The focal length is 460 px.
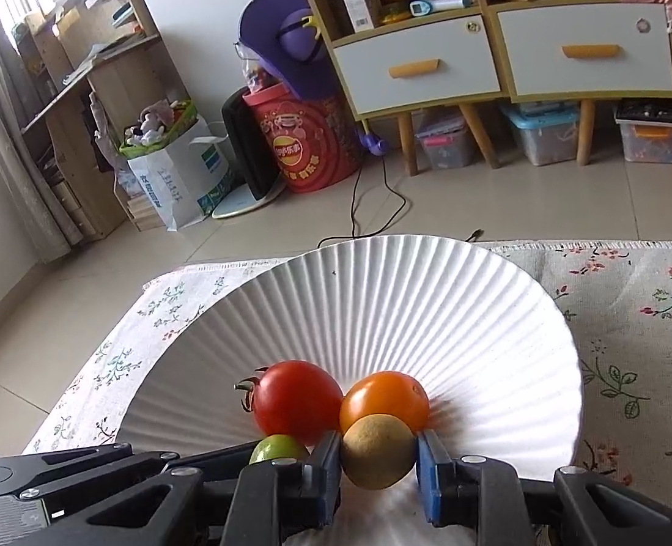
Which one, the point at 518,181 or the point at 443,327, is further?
the point at 518,181

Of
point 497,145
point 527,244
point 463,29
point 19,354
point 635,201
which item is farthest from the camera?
point 19,354

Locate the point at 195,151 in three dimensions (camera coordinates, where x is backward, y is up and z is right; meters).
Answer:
(-1.422, 0.407, -0.465)

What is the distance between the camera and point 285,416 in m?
0.175

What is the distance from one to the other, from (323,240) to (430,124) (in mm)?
391

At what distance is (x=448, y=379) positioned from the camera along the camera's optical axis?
179 millimetres

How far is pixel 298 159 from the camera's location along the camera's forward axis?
1261 millimetres

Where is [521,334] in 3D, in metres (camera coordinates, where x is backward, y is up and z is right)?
(-0.161, -0.022, 0.070)

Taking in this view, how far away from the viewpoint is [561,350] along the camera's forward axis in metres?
0.139

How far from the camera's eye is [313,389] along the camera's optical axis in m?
0.180

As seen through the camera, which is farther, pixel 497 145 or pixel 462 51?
pixel 497 145

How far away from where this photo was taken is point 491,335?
6.84 inches

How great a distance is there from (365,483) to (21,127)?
227.8 centimetres

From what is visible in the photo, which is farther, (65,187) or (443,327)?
(65,187)

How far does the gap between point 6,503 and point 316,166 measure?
1208 mm

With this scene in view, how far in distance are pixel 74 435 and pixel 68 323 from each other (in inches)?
51.33

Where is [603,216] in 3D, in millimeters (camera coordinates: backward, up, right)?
(-760, 124, 505)

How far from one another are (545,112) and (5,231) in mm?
2287

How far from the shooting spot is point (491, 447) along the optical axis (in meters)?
0.137

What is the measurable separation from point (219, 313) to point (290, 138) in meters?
1.057

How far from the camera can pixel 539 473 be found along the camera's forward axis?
0.110 meters

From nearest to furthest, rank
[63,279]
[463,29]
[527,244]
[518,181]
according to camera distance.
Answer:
[527,244] < [463,29] < [518,181] < [63,279]

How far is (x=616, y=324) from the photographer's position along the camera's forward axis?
0.601 feet
